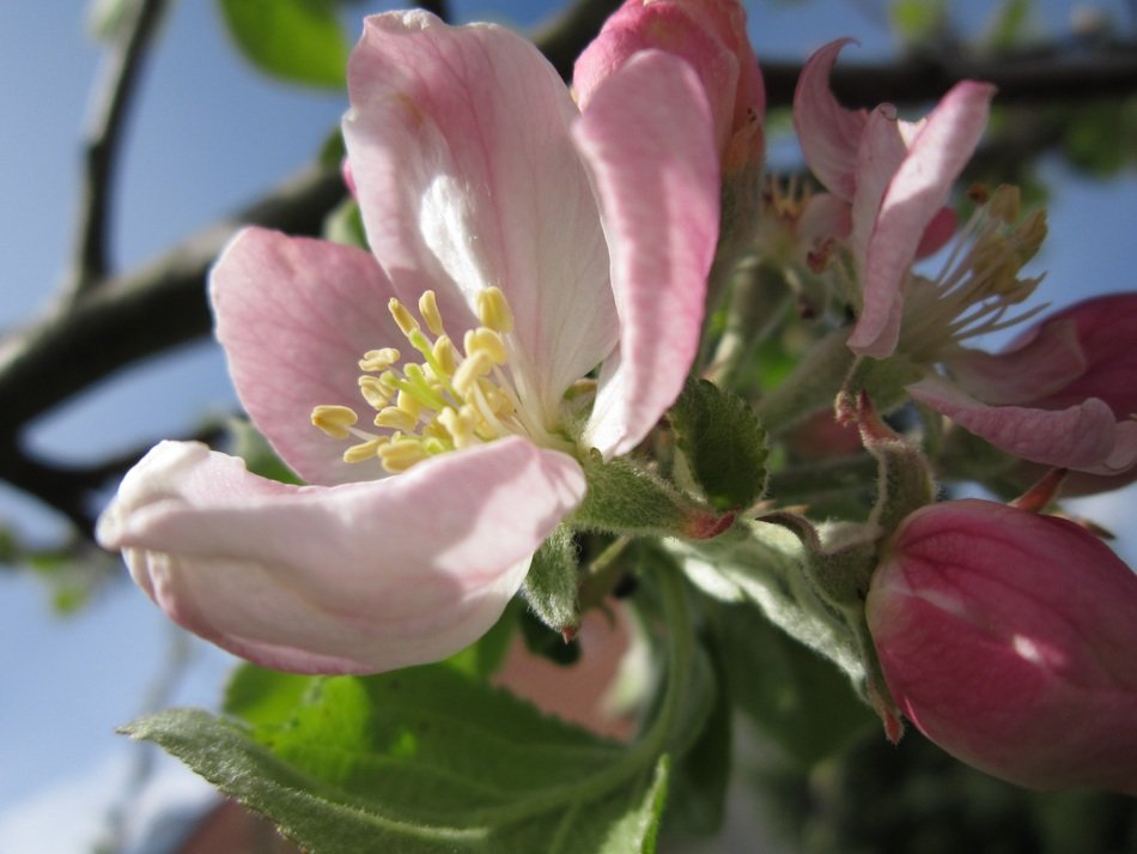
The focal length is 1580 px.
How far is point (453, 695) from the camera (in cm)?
12.8
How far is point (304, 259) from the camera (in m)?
0.111
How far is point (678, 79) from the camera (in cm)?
8.5
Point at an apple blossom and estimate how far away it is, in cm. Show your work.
Position in the image: (462, 405)
Edge pixels: (232, 649), (649, 50)
Apparent size = sqrt((649 - 232)**2 + (649 - 50)**2) = 730 px
Real size ~ 4.7 cm
Depth = focal length * real size / apparent size = 1580 * 4.7 / 730 = 10.2 cm
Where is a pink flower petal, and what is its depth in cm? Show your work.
Position in the image: (339, 553)
Edge pixels: (105, 546), (579, 500)
Apparent size = sqrt((579 - 105)**2 + (546 - 500)**2) = 476 px
Real size ~ 2.6 cm
Depth = focal length * real size / apparent size = 1580 * 2.6 / 476 = 8.6 cm
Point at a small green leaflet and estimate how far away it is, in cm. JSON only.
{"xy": [721, 444], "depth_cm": 9.7}
